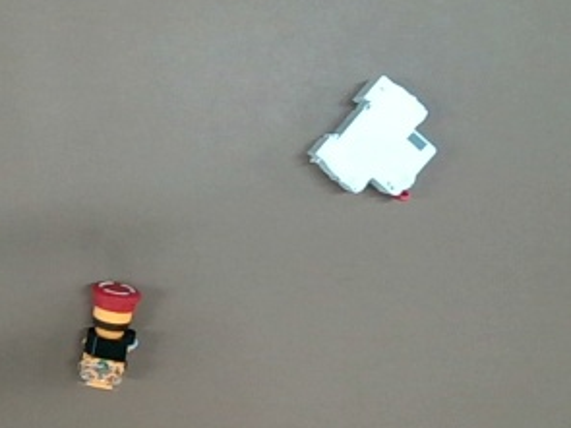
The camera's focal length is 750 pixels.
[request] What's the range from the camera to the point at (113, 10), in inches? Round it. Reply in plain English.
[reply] The point at (113, 10) appears at a camera distance of 22 in.
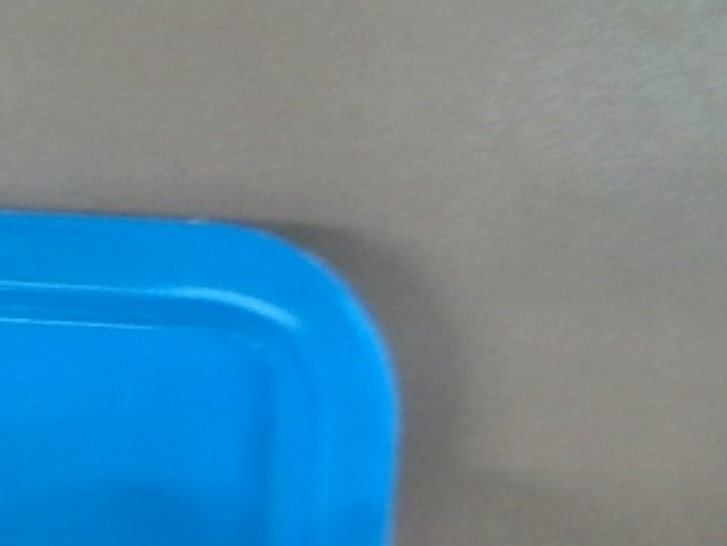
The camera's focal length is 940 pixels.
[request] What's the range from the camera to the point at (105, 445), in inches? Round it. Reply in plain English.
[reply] The point at (105, 445) appears at a camera distance of 8 in.
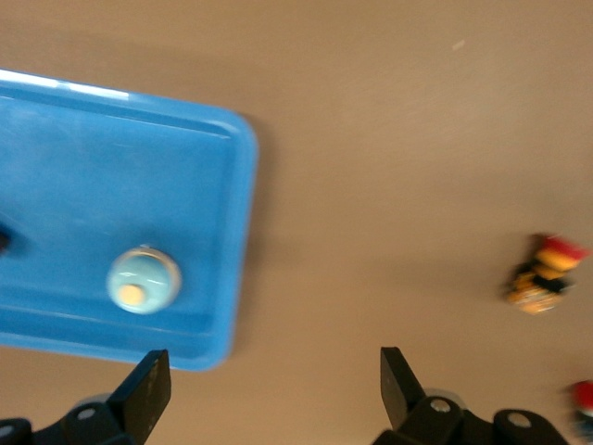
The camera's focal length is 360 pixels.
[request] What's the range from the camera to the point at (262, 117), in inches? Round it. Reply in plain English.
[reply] The point at (262, 117) appears at a camera distance of 13 in.
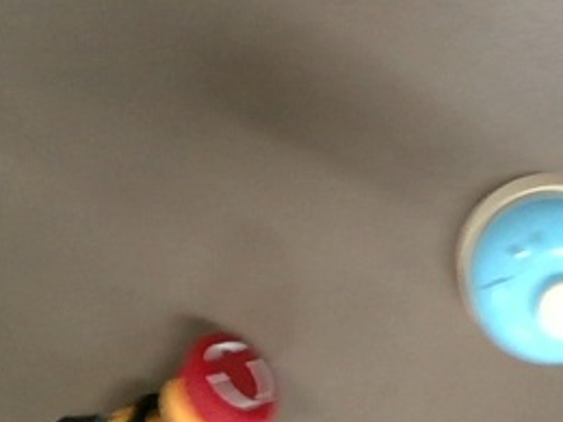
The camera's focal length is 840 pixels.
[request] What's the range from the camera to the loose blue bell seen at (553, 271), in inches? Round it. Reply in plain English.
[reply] The loose blue bell seen at (553, 271) appears at a camera distance of 10 in.
